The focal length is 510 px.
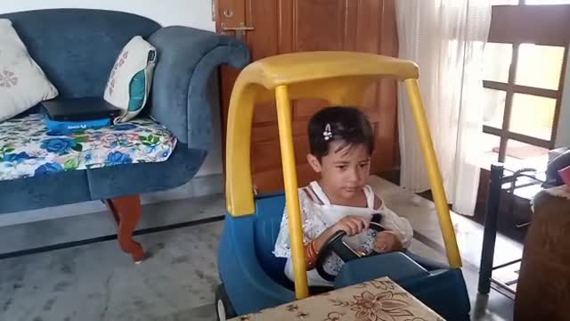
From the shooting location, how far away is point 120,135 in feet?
5.97

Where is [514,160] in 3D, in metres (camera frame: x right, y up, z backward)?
(1.06, 0.00, -2.37)

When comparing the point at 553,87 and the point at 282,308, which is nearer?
the point at 282,308

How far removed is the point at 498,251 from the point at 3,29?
84.6 inches

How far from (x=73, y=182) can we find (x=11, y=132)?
0.30m

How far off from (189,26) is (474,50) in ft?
4.32

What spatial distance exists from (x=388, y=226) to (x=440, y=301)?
0.27m

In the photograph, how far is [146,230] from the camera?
2.26 metres

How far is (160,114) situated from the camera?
6.53 ft

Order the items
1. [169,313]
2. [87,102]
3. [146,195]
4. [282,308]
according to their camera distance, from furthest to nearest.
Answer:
[146,195]
[87,102]
[169,313]
[282,308]

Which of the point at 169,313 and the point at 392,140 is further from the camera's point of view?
the point at 392,140

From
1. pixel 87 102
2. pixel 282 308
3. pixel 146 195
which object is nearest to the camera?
pixel 282 308

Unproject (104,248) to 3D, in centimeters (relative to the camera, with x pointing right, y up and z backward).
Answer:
(-74, -36, -211)

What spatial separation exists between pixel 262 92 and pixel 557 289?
0.88m

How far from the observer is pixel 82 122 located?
1861mm

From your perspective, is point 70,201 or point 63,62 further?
point 63,62

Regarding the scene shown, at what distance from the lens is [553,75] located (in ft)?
7.17

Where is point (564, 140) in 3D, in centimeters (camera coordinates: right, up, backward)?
(113, 8, -208)

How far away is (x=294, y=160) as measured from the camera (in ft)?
3.58

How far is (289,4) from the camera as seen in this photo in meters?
2.45

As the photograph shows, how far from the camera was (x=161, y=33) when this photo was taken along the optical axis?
2.24 m

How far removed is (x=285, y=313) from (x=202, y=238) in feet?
4.76

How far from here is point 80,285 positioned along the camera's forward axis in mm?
1817
